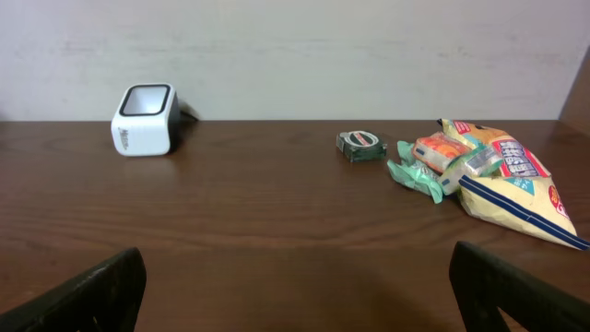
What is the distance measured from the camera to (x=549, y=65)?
58.1cm

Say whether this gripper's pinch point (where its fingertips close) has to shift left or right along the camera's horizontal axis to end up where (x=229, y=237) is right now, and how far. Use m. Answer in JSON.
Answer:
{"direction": "left", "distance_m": 0.072}

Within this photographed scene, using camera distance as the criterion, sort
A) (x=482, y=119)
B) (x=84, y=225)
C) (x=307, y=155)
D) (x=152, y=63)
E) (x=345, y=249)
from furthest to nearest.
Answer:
(x=482, y=119), (x=152, y=63), (x=307, y=155), (x=84, y=225), (x=345, y=249)

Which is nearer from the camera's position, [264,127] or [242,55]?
[242,55]

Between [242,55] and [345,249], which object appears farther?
[242,55]

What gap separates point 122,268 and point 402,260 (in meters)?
0.291

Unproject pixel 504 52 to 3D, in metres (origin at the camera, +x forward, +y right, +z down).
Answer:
(0.563, 0.404, -0.214)

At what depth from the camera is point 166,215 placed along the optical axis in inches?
14.65

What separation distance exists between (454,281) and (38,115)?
783 mm

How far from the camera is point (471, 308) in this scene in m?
0.085

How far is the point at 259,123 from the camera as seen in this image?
0.613m

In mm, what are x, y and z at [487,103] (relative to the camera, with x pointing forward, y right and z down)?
(618, 406, -127)

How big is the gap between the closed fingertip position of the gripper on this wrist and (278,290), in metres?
0.204

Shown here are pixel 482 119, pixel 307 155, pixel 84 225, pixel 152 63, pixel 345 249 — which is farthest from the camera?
pixel 482 119

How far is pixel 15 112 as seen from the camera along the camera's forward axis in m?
0.605

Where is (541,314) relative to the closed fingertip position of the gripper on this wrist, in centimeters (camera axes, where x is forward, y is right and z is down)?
(-3.3, 5.2, -0.4)

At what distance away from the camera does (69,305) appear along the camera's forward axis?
0.064m

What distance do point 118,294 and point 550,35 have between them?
76.0 centimetres

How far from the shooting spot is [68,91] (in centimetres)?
57.9

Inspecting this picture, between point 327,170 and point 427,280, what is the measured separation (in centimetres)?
21.5

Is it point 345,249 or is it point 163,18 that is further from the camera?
point 163,18

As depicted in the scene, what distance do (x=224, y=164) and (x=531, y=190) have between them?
406 millimetres

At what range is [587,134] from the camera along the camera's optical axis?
1.881ft

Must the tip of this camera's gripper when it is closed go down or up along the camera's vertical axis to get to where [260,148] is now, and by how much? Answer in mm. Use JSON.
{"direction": "up", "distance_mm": 62}

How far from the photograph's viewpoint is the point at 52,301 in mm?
64

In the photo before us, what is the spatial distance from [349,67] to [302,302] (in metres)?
0.434

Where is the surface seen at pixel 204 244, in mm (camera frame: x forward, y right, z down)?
(330, -97, 88)
